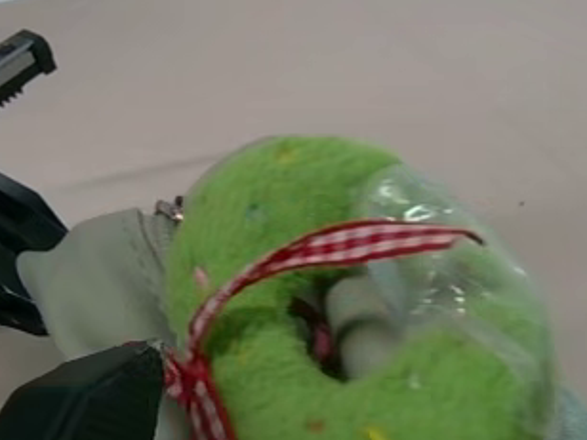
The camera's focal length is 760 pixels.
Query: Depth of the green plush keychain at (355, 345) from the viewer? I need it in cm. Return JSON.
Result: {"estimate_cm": 11.9}
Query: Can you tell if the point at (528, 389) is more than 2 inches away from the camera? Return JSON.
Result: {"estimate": true}
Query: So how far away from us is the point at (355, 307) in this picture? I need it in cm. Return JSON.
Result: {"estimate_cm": 12.1}
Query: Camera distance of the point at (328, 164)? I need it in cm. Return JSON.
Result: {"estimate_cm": 14.7}
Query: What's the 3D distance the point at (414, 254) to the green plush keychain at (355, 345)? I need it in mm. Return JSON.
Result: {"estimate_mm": 18}
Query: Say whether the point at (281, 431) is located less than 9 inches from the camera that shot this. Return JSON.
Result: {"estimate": true}
